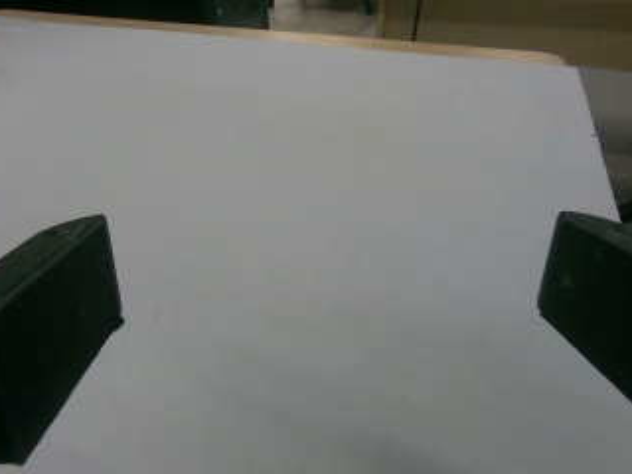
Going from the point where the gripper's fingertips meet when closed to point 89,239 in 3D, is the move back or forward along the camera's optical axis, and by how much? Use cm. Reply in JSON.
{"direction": "back", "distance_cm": 3.5}

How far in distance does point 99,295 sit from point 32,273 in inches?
0.67

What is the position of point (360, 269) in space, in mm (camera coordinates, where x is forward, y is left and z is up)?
(181, -18, -14)

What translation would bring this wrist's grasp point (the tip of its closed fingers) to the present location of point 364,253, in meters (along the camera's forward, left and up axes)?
(0.076, -0.017, -0.001)

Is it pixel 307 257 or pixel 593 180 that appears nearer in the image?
pixel 307 257

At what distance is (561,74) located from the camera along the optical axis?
1.143 ft

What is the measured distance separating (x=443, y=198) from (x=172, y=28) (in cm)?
47.0

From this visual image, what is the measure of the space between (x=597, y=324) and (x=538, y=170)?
0.613 feet

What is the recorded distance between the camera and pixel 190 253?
19.4cm

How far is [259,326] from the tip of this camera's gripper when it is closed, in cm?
6.2

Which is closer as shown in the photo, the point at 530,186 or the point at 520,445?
the point at 520,445

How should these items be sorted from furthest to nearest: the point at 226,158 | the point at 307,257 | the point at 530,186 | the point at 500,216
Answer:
the point at 226,158
the point at 530,186
the point at 500,216
the point at 307,257

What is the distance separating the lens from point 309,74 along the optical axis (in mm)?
360

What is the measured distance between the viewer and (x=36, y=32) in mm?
479

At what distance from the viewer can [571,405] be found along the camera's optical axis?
0.455 ft

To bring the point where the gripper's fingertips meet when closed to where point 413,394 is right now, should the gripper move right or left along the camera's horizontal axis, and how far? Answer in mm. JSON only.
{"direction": "right", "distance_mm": 28}

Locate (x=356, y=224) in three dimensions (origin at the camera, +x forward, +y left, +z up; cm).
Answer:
(20.5, -1.9, 0.6)

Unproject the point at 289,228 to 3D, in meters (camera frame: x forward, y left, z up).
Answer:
(0.205, 0.013, 0.004)

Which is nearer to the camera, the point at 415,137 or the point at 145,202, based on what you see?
the point at 145,202

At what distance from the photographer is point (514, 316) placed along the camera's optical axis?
0.164m

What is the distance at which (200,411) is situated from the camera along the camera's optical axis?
138 millimetres

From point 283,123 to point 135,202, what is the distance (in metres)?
0.116

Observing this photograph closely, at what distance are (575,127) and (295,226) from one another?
0.201m

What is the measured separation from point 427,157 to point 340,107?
0.278 ft

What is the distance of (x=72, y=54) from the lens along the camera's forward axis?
41.8 cm

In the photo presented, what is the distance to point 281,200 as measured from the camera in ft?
0.732

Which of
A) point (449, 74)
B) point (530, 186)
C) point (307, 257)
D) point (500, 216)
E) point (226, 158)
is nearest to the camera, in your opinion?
point (307, 257)
